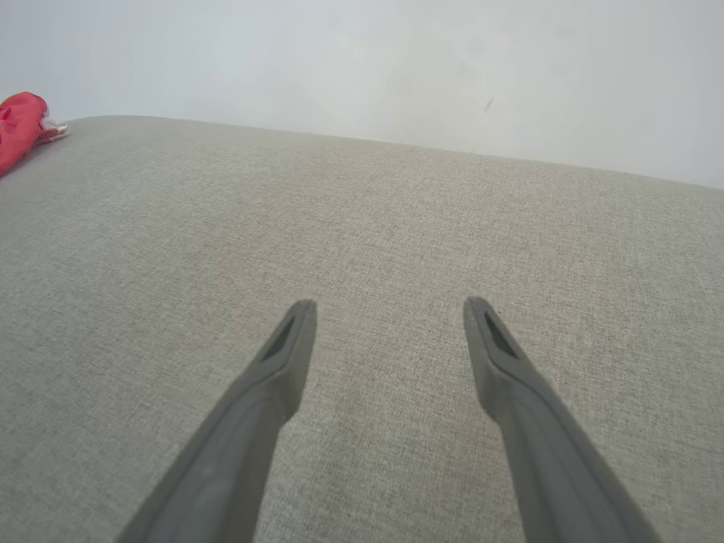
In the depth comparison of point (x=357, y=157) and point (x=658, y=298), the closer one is point (x=658, y=298).
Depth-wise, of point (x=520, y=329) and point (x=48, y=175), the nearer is point (x=520, y=329).
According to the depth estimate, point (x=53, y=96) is 31.8 inches from the camera.
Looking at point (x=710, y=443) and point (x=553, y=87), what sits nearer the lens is point (x=710, y=443).
